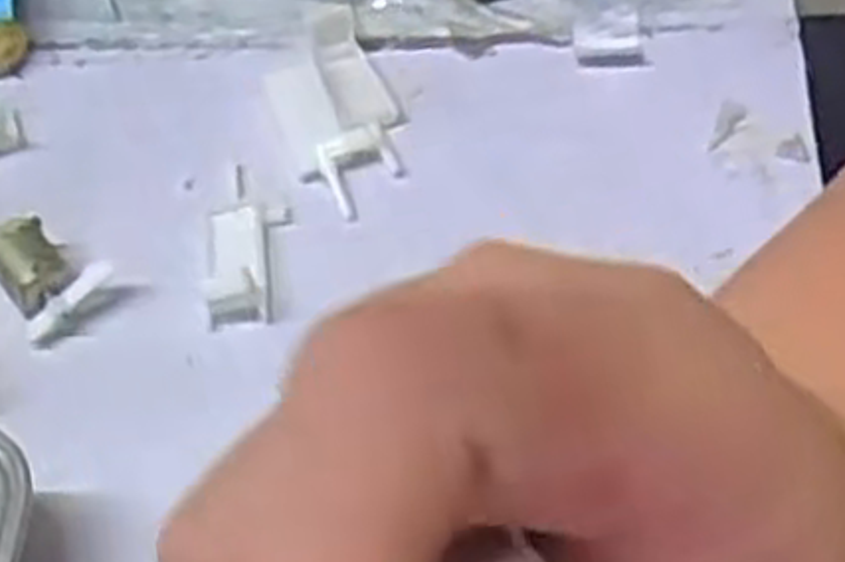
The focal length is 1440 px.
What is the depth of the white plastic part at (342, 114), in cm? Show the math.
Opposite edges: (318, 12), (401, 174)
Physical size ≈ 5.5 cm
Apparent size = sqrt((401 - 318)^2 + (174 - 12)^2) = 182 px
Depth = focal length * physical size / apparent size = 1440 * 5.5 / 182 = 43.5 cm
